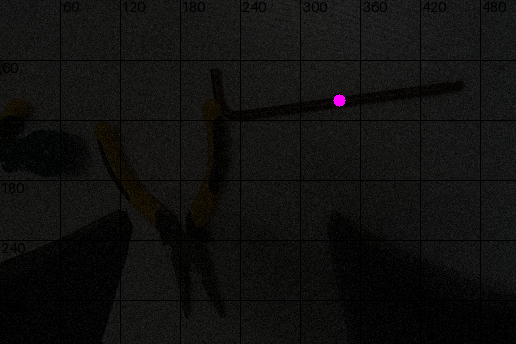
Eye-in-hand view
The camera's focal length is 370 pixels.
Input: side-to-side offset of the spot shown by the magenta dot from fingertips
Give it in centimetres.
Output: 6.3 to the right
